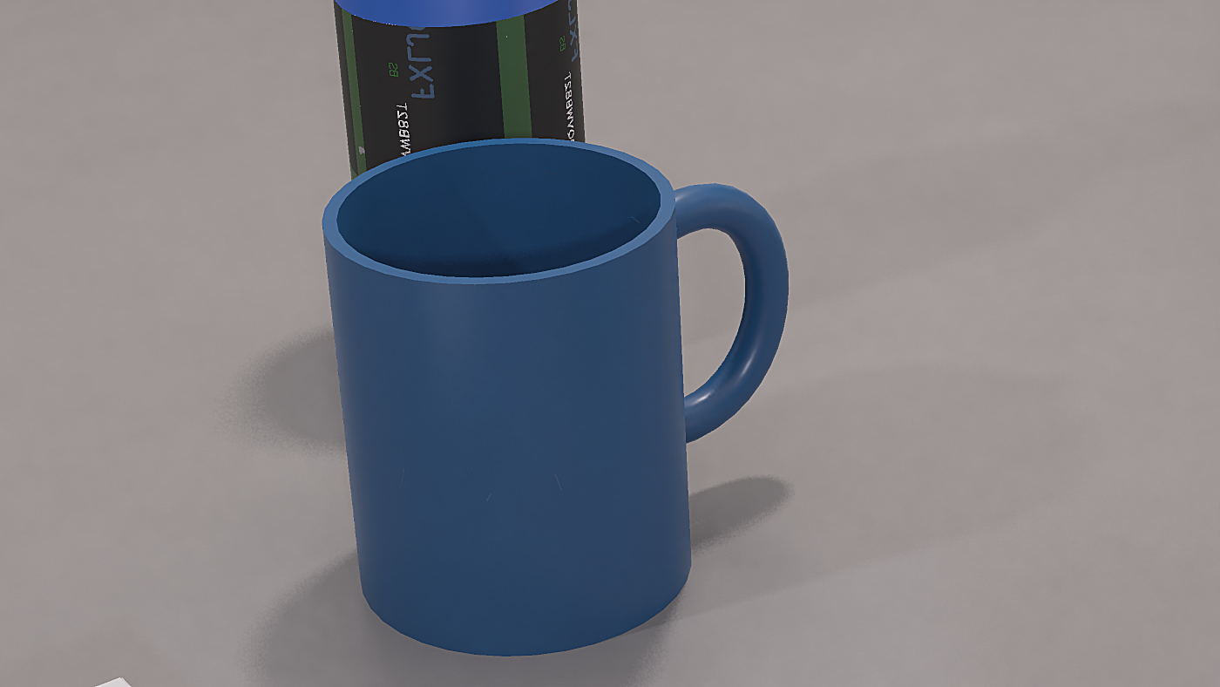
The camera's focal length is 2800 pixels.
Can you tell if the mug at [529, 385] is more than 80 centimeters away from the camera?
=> no
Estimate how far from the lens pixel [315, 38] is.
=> approx. 91.4 centimeters
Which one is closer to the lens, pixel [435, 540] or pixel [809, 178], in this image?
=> pixel [435, 540]
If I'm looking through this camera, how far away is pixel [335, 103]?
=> approx. 86.2 centimeters
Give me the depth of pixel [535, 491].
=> approx. 56.4 centimeters
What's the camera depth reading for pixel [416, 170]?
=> approx. 60.1 centimeters
